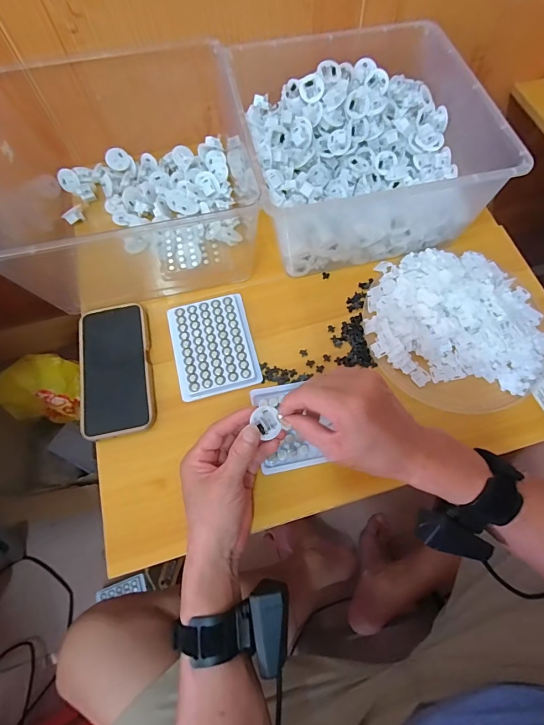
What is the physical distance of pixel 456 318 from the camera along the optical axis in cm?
44.6

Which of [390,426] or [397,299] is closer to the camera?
[390,426]

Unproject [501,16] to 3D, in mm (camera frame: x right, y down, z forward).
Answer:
(345, -518, 549)

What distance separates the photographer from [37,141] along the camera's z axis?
20.57 inches

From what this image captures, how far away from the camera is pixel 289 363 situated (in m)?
0.467

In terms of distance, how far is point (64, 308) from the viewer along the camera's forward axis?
48.6 cm

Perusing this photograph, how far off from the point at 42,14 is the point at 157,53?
0.121 m

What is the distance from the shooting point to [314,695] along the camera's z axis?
1.398 feet

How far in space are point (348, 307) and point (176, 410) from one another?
0.250 metres

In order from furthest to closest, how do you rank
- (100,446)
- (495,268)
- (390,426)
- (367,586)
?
(367,586) > (495,268) > (100,446) > (390,426)

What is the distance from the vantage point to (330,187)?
1.708 ft

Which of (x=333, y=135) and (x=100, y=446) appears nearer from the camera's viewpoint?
(x=100, y=446)

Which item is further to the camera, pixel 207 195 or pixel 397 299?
pixel 207 195

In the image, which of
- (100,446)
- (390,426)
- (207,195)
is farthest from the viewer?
(207,195)

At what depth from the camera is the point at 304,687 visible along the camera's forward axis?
437mm

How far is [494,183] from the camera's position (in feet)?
1.350

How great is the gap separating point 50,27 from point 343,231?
1.308 ft

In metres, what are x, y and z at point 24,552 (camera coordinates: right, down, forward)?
(-0.505, 0.388, 0.811)

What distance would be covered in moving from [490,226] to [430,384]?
27.5 centimetres

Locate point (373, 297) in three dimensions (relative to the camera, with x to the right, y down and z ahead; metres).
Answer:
(0.133, -0.085, 0.487)

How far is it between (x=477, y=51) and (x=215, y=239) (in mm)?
522

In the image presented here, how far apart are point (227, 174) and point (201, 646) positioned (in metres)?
0.559

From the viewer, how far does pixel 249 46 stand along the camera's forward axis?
18.61 inches
